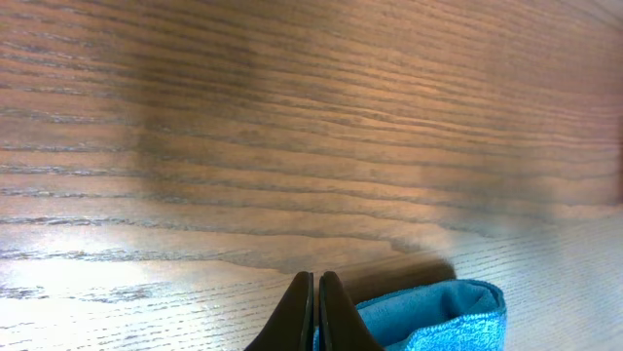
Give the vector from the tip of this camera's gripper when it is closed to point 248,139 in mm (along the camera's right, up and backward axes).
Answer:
(-32, 52, -65)

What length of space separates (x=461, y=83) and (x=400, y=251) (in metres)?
0.13

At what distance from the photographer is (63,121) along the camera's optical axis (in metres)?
0.13

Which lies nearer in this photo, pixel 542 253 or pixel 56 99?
pixel 56 99

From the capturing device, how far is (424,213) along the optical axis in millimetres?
224

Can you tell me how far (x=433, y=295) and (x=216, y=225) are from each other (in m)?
0.16

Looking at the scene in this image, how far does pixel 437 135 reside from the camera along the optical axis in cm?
21.9

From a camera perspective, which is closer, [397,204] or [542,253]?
[397,204]

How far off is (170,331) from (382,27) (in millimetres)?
202

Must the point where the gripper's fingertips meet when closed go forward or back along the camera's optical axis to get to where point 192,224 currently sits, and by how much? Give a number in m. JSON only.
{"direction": "forward", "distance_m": 0.059}

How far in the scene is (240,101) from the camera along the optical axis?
0.513ft

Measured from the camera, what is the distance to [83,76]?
127mm

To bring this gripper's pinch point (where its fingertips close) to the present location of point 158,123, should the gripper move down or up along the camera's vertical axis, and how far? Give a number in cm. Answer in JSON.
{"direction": "up", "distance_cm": 5.7}

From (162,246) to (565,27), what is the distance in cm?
35.1

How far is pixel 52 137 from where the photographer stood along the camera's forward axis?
0.12 metres

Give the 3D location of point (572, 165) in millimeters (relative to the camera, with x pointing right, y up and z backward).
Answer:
(254, 11, -307)

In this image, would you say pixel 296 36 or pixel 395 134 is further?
pixel 395 134

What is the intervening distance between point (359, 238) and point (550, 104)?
0.720 feet

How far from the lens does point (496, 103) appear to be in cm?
24.3

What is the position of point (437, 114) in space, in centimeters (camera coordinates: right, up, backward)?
(8.5, 4.2, -21.6)

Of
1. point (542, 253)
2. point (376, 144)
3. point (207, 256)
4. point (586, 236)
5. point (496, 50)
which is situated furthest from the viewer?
point (586, 236)

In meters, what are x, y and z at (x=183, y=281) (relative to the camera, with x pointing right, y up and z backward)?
(-0.065, -0.052, -0.156)

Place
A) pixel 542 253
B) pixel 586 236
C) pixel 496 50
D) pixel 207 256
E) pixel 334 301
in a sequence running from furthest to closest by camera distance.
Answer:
pixel 586 236 > pixel 542 253 > pixel 496 50 > pixel 207 256 > pixel 334 301

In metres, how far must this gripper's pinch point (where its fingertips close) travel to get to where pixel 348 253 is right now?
0.11

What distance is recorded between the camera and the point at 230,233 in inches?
6.42

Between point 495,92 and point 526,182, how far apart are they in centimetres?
9.1

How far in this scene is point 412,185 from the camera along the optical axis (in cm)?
21.5
